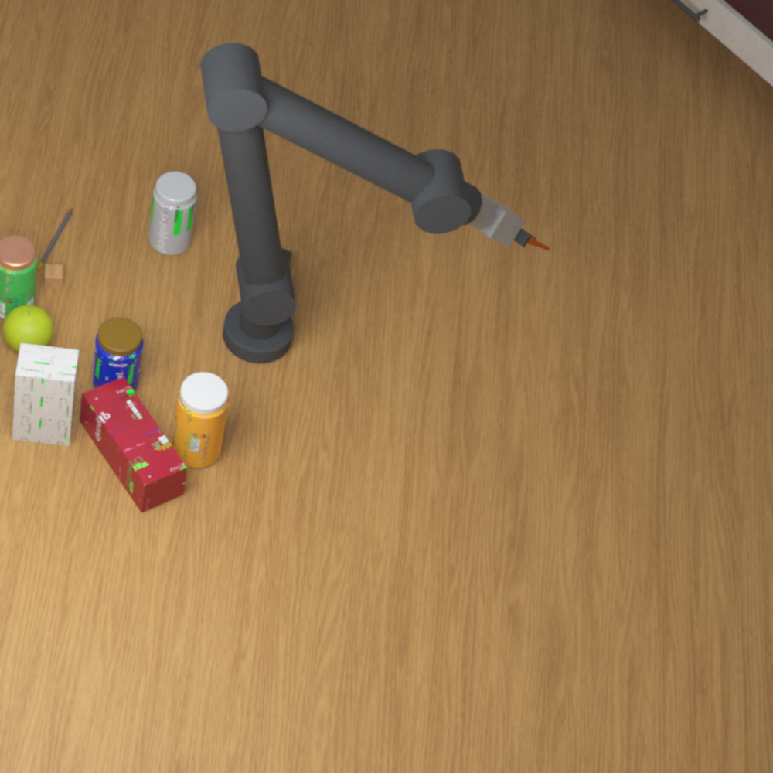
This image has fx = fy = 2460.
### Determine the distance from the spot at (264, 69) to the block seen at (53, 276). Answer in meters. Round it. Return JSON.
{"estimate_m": 0.6}

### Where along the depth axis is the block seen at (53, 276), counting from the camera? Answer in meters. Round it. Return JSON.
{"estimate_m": 3.9}

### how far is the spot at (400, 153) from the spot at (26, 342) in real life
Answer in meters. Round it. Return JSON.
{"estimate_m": 0.7}

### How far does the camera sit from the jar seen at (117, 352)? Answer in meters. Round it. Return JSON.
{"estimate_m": 3.7}

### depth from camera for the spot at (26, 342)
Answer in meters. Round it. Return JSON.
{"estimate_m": 3.8}

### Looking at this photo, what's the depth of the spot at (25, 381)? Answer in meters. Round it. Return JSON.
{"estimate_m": 3.6}

